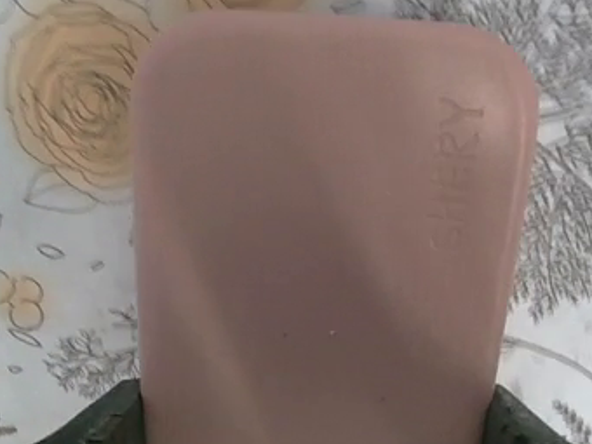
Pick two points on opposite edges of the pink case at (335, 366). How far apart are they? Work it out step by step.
Actual size ≈ 6.5 cm
Endpoints: (143, 366), (495, 366)
Apparent size = 495 − 143 = 352 px
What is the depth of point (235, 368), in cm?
12.6
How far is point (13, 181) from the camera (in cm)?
15.0
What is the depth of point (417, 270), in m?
0.117
